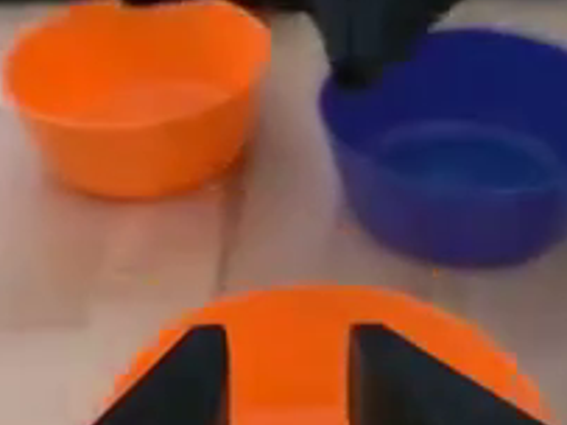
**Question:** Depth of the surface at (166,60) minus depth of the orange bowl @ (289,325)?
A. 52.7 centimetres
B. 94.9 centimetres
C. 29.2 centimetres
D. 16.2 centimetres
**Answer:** D

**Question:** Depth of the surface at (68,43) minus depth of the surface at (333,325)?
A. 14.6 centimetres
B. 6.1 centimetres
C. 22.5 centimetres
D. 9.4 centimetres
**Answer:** A

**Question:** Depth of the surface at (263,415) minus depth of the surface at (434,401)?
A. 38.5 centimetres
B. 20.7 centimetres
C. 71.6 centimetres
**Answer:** B

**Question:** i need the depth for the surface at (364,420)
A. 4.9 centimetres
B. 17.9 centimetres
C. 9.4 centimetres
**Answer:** C

